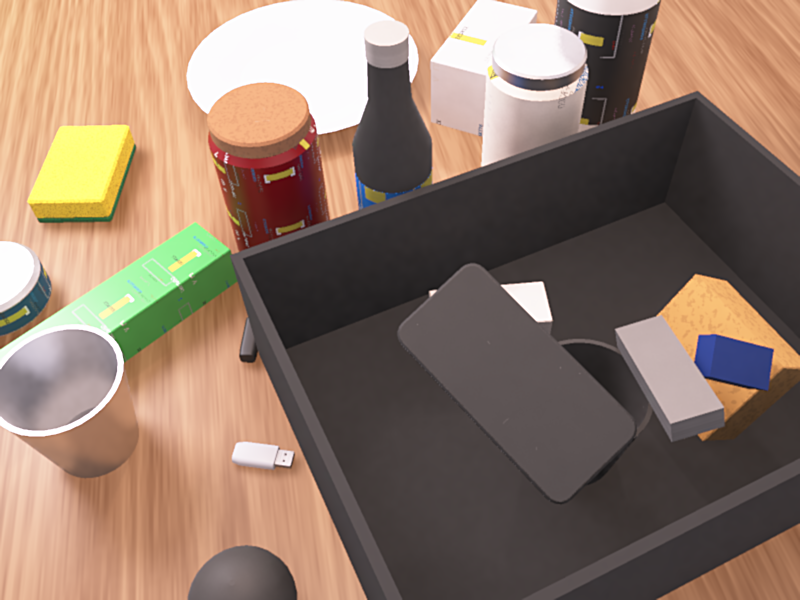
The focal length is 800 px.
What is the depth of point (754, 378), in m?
0.504
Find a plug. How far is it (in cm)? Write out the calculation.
Position in the image: (262, 456)
Opposite edges: (234, 452), (292, 460)
Size in pixels = √((292 − 234)² + (460 − 452)²) = 59 px
Physical size ≈ 4.3 cm
Distance from the camera = focal length × physical size ÷ size in pixels = 800 × 4.3 ÷ 59 = 58.3 cm
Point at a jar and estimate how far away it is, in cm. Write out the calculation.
Position in the image: (532, 89)
Opposite edges: (486, 93), (583, 99)
Size in pixels = √((583 − 486)² + (99 − 93)²) = 97 px
Physical size ≈ 7.9 cm
Distance from the camera = focal length × physical size ÷ size in pixels = 800 × 7.9 ÷ 97 = 65.2 cm
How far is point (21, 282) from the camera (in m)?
0.664
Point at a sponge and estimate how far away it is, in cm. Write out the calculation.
Position in the image: (83, 175)
Opposite edges: (45, 161), (122, 187)
Size in pixels = √((122 − 45)² + (187 − 161)²) = 81 px
Physical size ≈ 7.7 cm
Distance from the camera = focal length × physical size ÷ size in pixels = 800 × 7.7 ÷ 81 = 76.0 cm
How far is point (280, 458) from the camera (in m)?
0.585
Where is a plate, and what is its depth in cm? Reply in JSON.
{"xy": [293, 57], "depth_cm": 90.6}
